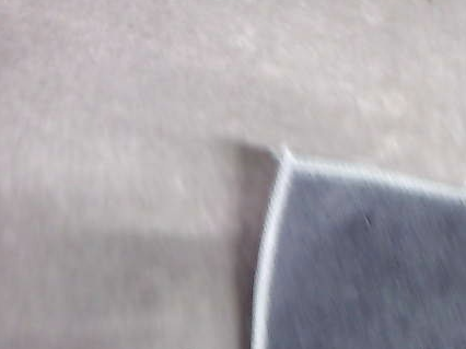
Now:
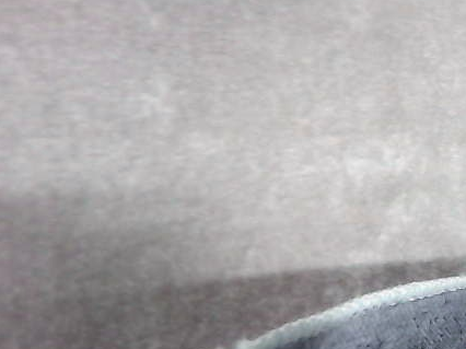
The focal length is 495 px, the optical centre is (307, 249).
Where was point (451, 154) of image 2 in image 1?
[432, 114]
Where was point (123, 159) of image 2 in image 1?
[222, 66]
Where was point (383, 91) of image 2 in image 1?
[386, 64]
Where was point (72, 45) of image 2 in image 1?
[201, 0]
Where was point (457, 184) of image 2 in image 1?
[436, 134]
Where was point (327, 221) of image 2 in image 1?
[342, 133]
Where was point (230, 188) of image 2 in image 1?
[281, 97]
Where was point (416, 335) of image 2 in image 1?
[397, 221]
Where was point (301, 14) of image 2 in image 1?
[335, 9]
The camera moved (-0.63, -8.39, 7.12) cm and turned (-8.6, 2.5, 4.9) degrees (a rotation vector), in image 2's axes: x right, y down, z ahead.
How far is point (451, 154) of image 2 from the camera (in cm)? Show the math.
Same point in image 1: (432, 114)
Lens distortion: small
With the camera's turn undone = (432, 114) rotated by (8.6, -2.5, -4.9) degrees = (400, 22)
Disparity in y = 22 − 154 = -132 px
Pixels from centre = 22 − 249 = -227 px
Depth = (focal length × move down − pixels from centre × move ahead) / disparity = (495 × (-8.39) − (-227) × 7.12) / (-132) = (-4153.05 − (-1616.24)) / (-132) = -2536.81 / (-132) = 19.2 cm
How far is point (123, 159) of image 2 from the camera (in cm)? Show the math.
Same point in image 1: (222, 66)
Lens distortion: small
With the camera's turn undone = (222, 66) rotated by (8.6, -2.5, -4.9) degrees = (173, -17)
Disparity in y = -17 − 159 = -176 px
Pixels from centre = -17 − 249 = -266 px
Depth = (focal length × move down − pixels from centre × move ahead) / disparity = (495 × (-8.39) − (-266) × 7.12) / (-176) = (-4153.05 − (-1893.92)) / (-176) = -2259.13 / (-176) = 12.8 cm
